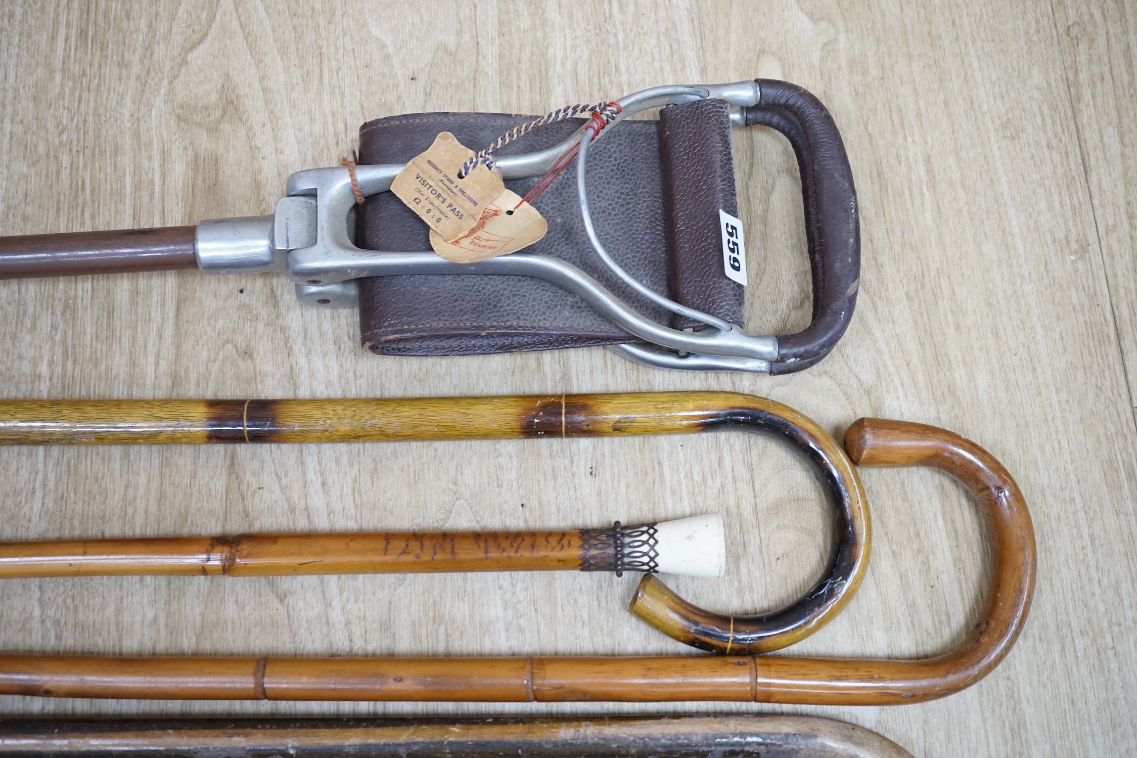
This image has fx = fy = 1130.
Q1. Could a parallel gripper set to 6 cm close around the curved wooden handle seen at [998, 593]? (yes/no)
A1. no

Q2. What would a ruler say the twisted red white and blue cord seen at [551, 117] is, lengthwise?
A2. about 8.0 cm

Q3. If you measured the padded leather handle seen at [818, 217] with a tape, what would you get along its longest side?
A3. about 12.9 cm

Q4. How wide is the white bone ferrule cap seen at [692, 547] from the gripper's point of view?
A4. about 2.8 cm

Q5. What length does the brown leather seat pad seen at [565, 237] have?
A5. about 18.2 cm

